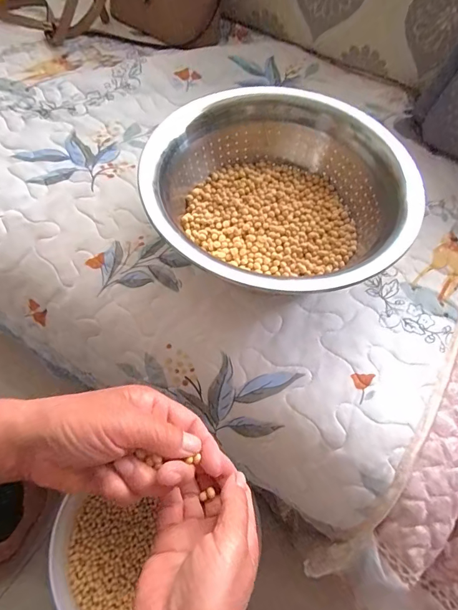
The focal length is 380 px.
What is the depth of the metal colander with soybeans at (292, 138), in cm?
39.4
